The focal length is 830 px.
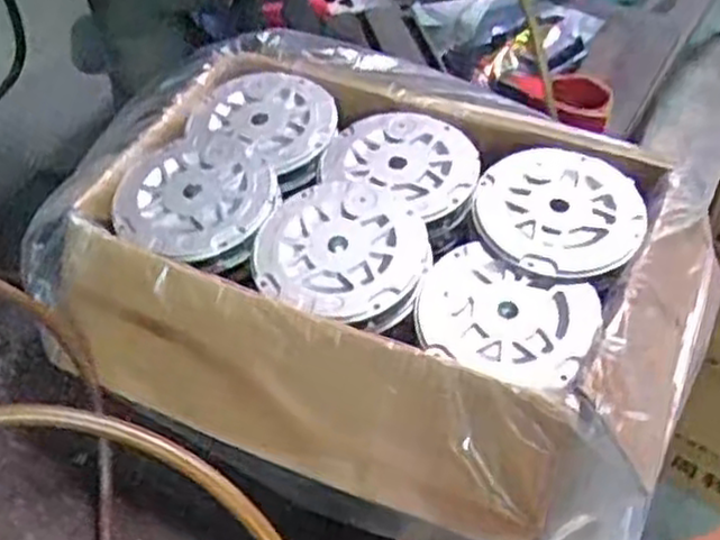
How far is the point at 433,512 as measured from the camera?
1.899 ft

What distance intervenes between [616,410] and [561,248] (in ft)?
0.467

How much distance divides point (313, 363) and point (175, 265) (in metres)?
0.140

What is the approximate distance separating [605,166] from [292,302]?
284 millimetres

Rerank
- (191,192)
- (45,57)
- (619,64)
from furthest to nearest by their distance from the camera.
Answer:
(619,64) > (45,57) > (191,192)

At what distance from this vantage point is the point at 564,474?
1.819 ft

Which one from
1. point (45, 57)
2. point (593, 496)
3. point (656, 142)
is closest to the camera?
point (593, 496)

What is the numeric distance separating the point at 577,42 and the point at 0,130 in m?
0.749

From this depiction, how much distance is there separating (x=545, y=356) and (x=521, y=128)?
23.2 cm

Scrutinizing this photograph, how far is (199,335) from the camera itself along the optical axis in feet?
2.101

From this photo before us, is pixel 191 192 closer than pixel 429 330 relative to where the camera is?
No

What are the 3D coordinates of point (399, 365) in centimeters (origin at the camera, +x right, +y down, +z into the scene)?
(2.7, 6.6, 57.0)

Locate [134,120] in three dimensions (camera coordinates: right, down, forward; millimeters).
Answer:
(-207, -137, 767)

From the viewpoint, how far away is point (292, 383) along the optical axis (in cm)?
60.3

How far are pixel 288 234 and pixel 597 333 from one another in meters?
0.253

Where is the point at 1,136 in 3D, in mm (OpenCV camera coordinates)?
(-446, -166, 1046)

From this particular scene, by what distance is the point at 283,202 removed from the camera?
2.302 ft

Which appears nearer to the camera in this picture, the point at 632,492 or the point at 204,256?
the point at 632,492

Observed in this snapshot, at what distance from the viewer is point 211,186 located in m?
0.707

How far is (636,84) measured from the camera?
3.935ft

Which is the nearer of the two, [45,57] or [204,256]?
[204,256]

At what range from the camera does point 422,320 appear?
63.4cm

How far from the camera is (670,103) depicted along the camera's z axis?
72.17 inches
